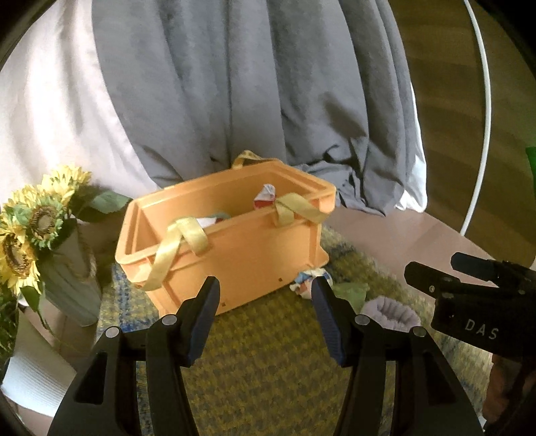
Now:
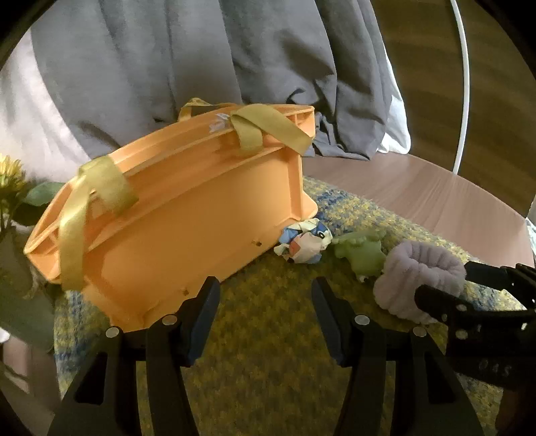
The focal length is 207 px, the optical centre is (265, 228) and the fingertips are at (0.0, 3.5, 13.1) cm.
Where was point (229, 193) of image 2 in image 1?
[267, 246]
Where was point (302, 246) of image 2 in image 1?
[308, 288]
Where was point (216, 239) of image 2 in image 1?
[252, 273]
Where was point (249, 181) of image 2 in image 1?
[281, 239]
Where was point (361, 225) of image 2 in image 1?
[359, 277]
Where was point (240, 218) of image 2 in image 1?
[271, 262]
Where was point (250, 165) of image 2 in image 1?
[283, 229]
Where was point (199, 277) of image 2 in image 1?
[235, 297]
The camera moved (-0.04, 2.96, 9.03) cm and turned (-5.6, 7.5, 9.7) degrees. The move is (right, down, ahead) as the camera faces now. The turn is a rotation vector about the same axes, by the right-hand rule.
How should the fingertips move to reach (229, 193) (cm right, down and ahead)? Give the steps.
Match in image 1: (267, 246)
Lens distortion: small
With the camera's turn undone = (267, 246) rotated by (5.6, -7.5, -9.7) degrees = (241, 228)
Disparity in y = 228 − 193 = 35 px
Pixels from centre = 228 − 228 = 0 px
Depth = (focal length × move down − pixels from centre × move ahead) ÷ disparity = (207 × 2.96 − 0 × 9.03) ÷ 35 = (612.72 − 0) ÷ 35 = 612.72 ÷ 35 = 17.5 cm
Right of the camera = (x − centre x) × depth ÷ focal length = (229 − 265) × 17.5 ÷ 207 = -3.0 cm
Down from the camera = (y − centre y) × depth ÷ focal length = (193 − 228) × 17.5 ÷ 207 = -3.0 cm
From the fingertips = (right, down, depth) − fingertips = (-3.0, -3.0, 17.5) − (0.0, 3.5, 13.1) = (-3.0, -6.5, 4.4) cm
Between the fingers? no
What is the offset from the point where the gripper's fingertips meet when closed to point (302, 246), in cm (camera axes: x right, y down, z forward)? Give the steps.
Match in image 1: (308, 288)
Lens distortion: too large to triangulate
Estimated depth ≈ 19.1 cm
Right of the camera = (x − centre x) × depth ÷ focal length = (302 − 265) × 19.1 ÷ 207 = 3.4 cm
Down from the camera = (y − centre y) × depth ÷ focal length = (246 − 228) × 19.1 ÷ 207 = 1.7 cm
From the fingertips = (right, down, depth) − fingertips = (3.4, 1.7, 19.1) − (0.0, 3.5, 13.1) = (3.4, -1.8, 6.0) cm
Between the fingers? no
